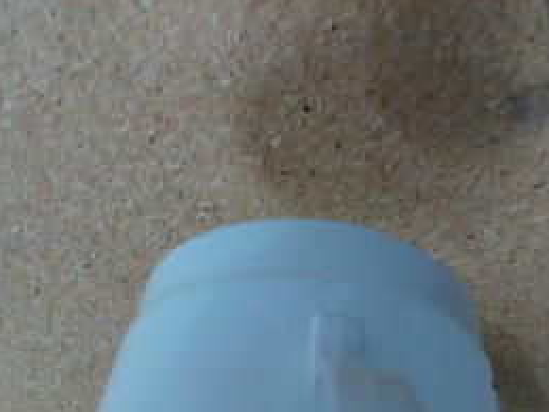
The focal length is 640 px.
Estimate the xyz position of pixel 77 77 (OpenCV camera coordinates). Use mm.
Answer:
(-52, -34, 170)

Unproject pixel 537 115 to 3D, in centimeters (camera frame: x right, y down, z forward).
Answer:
(7.4, -2.5, 18.3)

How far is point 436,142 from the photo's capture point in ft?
0.615

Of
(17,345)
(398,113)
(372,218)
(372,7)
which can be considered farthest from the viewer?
(17,345)

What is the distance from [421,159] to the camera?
191mm

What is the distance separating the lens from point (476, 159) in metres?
0.192

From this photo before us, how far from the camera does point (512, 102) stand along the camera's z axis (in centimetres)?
17.9

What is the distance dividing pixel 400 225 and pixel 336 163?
0.034 meters

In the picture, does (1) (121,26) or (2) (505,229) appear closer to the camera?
(1) (121,26)

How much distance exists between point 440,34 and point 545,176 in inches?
2.43

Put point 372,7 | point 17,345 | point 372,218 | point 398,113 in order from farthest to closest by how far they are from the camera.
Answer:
point 17,345 → point 372,218 → point 398,113 → point 372,7

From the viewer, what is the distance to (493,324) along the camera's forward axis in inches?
9.61

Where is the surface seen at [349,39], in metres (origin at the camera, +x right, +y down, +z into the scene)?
(0.019, -0.042, 0.165)

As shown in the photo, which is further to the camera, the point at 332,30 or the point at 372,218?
the point at 372,218

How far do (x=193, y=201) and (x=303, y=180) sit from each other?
3.5 centimetres

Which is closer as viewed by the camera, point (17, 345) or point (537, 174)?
point (537, 174)

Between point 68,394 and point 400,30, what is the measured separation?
19.7 centimetres

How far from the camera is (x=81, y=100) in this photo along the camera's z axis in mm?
174

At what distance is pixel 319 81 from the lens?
17.3 centimetres

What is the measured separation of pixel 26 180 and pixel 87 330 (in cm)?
7.2

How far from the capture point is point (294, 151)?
0.188 m

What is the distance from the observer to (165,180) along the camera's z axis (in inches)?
7.61

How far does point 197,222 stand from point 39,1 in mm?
80
